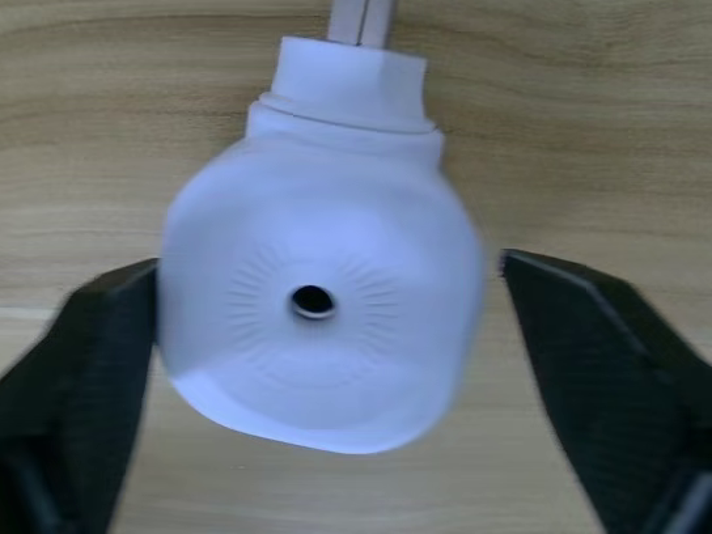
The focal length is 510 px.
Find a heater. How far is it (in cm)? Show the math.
Location: (320, 300)
Opposite edges: (195, 176), (466, 215)
Apparent size = √((466 - 195)² + (215 - 176)²) = 274 px
Physical size ≈ 4.6 cm
Depth = focal length · physical size / apparent size = 510 · 4.6 / 274 = 8.6 cm
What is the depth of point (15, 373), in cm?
6.5
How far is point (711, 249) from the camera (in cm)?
11.2
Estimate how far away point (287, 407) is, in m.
0.091
